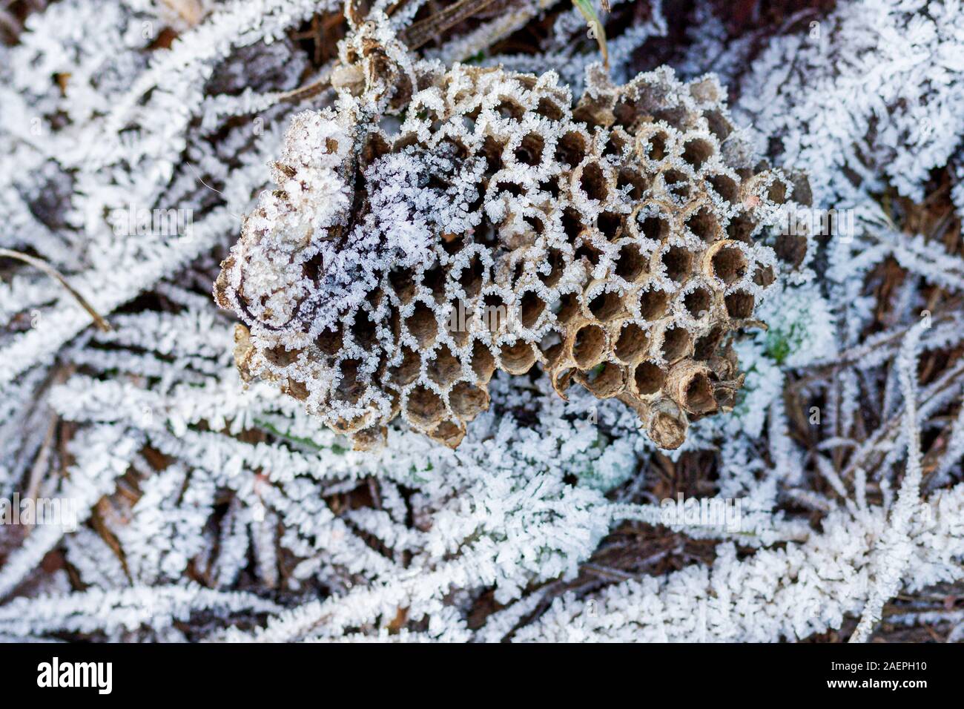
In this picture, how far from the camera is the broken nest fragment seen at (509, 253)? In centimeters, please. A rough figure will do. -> roughly 12 cm
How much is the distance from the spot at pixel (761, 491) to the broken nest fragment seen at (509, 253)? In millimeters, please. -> roughly 54 mm
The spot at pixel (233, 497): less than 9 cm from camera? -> no
